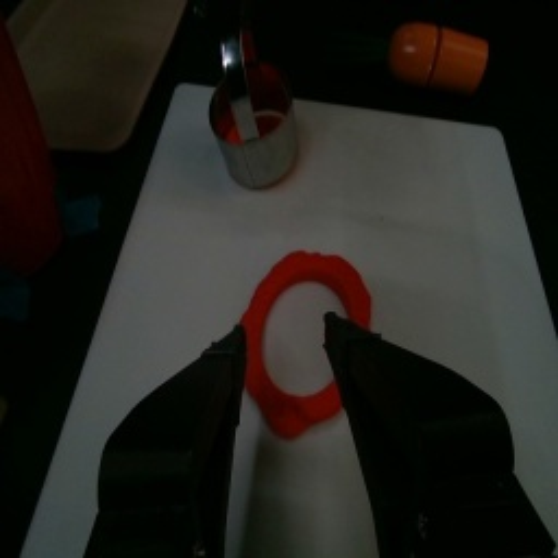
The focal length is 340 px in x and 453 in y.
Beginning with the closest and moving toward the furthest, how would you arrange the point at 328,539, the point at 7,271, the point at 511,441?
the point at 511,441, the point at 328,539, the point at 7,271

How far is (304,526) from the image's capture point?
5.96 inches

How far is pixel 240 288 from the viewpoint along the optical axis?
199 mm

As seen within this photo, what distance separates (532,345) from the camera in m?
0.185

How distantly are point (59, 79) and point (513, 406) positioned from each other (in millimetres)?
364

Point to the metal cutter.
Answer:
(258, 136)

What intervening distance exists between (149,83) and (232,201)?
0.384ft

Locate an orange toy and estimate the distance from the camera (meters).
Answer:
(434, 49), 0.247 meters

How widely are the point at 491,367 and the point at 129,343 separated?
7.70 inches

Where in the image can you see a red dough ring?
(304, 341)

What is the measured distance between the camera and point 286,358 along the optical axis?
0.597ft

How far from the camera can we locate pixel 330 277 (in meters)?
0.194

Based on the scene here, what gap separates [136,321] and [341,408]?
0.118 metres

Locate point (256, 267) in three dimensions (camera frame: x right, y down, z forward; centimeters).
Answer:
(-1.4, -0.5, 20.5)

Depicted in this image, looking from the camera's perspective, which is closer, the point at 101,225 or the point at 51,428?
the point at 51,428

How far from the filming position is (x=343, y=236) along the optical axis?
21.2 centimetres

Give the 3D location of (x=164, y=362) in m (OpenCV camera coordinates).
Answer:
(-0.061, 0.034, 0.182)

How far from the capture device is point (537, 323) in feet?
0.623

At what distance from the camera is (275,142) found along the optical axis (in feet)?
0.684

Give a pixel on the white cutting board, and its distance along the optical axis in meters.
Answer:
[434,262], 0.205 meters
